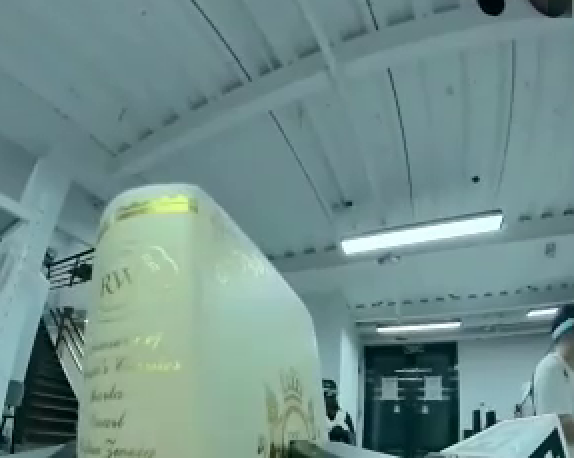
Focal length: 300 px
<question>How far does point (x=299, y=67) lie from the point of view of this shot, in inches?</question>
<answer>Roughly 62.9 inches.</answer>
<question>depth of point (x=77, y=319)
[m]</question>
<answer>Point (x=77, y=319) sits about 4.651 meters away.</answer>
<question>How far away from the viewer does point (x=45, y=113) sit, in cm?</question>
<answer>Estimated at 161.0 centimeters.</answer>
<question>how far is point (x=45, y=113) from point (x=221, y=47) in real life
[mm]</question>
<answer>About 1252 millimeters.</answer>
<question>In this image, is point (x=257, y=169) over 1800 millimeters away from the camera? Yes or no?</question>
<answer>yes</answer>
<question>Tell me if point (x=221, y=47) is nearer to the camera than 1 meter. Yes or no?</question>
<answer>no</answer>
